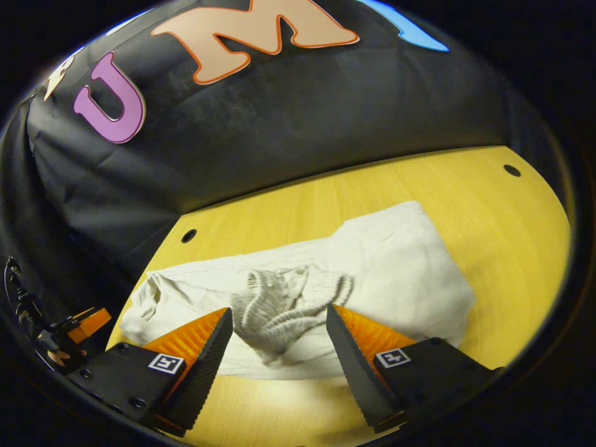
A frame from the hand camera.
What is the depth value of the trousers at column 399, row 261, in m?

about 0.179 m

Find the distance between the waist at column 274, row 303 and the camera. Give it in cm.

about 19.1 cm

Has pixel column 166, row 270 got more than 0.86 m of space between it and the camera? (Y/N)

N

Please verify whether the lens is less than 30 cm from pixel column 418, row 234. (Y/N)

Y

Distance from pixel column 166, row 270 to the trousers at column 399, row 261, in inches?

about 19.2 in

